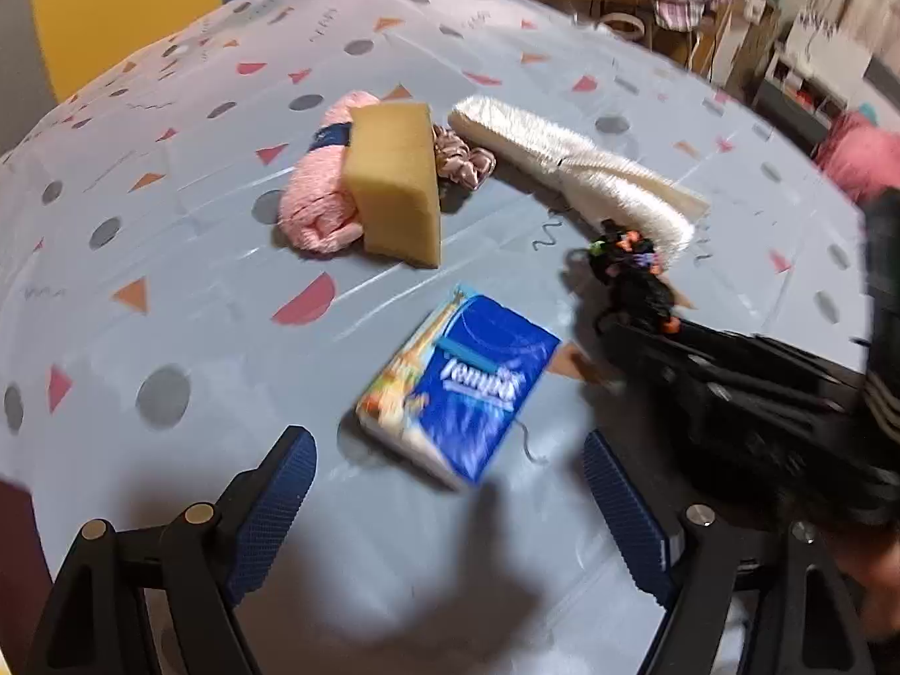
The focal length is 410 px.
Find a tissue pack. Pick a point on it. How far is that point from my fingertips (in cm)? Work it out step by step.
Where the fingertips would meet: pixel (447, 423), depth ≈ 13.1 cm
Tissue pack: pixel (458, 386), depth ≈ 15.2 cm
Ahead = object depth − fingertip depth = 15.2 − 13.1 = 2.1 cm
Right of the fingertips ≈ 0.4 cm
Down from the fingertips ≈ -0.9 cm
Distance = √(ahead² + right² + down²) = √(2.1² + 0.4² + (-0.9)²) = 2.3 cm
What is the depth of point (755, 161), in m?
0.335
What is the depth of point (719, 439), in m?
0.103
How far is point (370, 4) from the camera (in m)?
0.378
